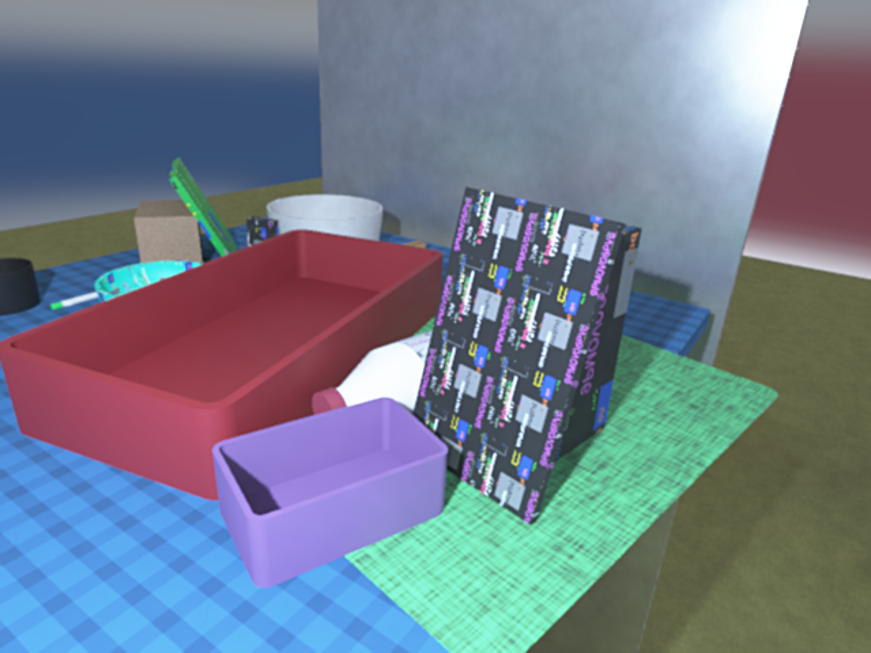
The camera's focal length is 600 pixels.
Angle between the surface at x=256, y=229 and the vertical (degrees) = 0
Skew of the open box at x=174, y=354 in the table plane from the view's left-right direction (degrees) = 68
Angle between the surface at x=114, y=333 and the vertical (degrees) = 0
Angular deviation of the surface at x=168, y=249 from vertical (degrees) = 0
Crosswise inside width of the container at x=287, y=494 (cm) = 8
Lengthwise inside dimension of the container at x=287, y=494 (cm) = 12
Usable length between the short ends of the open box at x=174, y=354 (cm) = 39
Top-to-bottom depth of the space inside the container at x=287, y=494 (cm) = 5
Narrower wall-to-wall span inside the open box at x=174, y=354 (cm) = 19
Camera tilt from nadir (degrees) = 66
